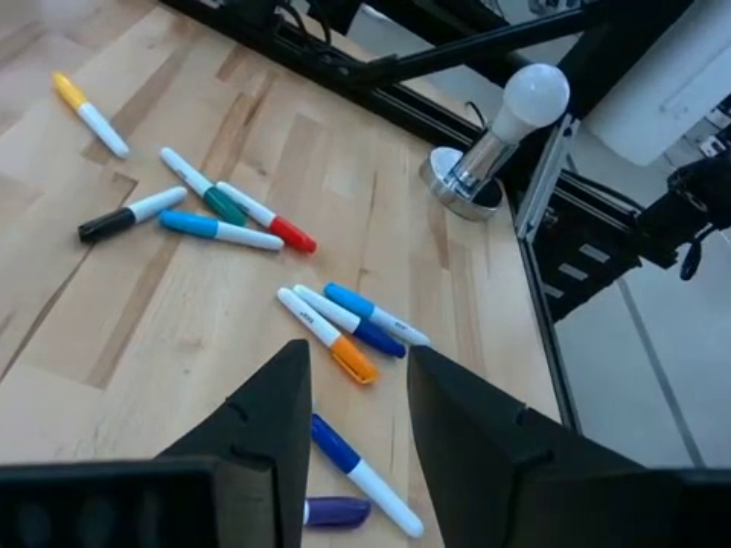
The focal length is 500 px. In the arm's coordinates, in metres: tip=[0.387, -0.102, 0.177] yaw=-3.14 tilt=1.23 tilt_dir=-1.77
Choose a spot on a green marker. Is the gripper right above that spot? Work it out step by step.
Green marker: at (220, 203)
Going straight down, the gripper lands: below the picture
Gap right in the picture ~ -0.021 m
Gap up in the picture ~ 0.230 m
Picture right, in the arm's axes = (cos(yaw), sin(yaw)) = (cos(-3.14), sin(-3.14)) = (-1.000, -0.002)
Picture up, in the arm's axes = (-sin(yaw), cos(yaw)) = (0.002, -1.000)
Move = gap right * picture right + gap up * picture up = -0.021 * (-1.000, -0.002) + 0.230 * (0.002, -1.000) = (0.021, -0.230) m
Target = tip + move = (0.387, -0.102) + (0.021, -0.230) = (0.408, -0.332) m
Length of the move = sqrt(0.021**2 + (-0.230)**2) = 0.231 m
Lined up (within 0.02 m)? 0.231 >= 0.02, so no
